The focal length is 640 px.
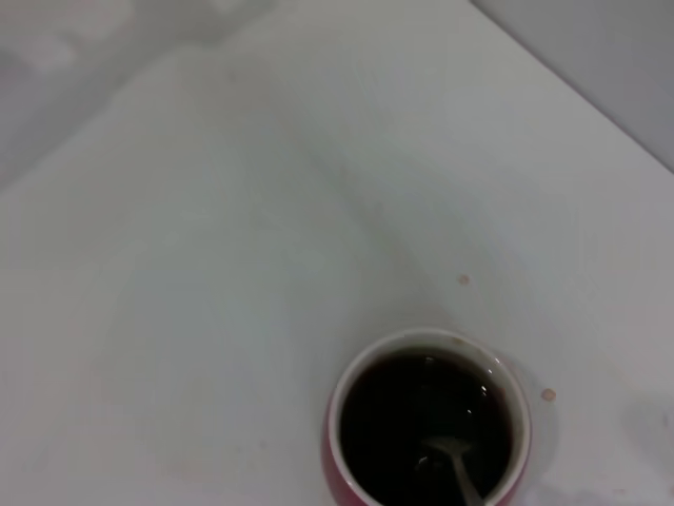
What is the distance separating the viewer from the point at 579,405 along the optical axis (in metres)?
0.337

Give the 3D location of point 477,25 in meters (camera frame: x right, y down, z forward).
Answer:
(0.094, -0.161, 0.453)

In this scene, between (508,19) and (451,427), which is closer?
(451,427)

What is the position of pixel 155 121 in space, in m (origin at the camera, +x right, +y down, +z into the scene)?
(-0.126, -0.088, 0.427)

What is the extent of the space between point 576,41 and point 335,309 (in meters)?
0.221

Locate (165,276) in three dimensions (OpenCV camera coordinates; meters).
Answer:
(-0.105, 0.013, 0.376)

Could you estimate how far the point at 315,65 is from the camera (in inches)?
17.46

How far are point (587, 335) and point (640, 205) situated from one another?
93 millimetres

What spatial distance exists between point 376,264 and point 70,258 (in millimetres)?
183

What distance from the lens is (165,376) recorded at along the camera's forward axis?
350 mm

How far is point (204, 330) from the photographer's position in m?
0.361

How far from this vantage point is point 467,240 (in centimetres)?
38.0

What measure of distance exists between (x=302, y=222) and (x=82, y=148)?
0.514ft

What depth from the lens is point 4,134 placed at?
0.428m

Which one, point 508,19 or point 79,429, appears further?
point 508,19

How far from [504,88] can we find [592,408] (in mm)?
214

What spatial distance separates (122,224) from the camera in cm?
39.3

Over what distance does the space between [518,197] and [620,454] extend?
0.508ft

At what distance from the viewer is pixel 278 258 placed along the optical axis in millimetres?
379

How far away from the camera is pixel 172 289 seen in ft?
1.223
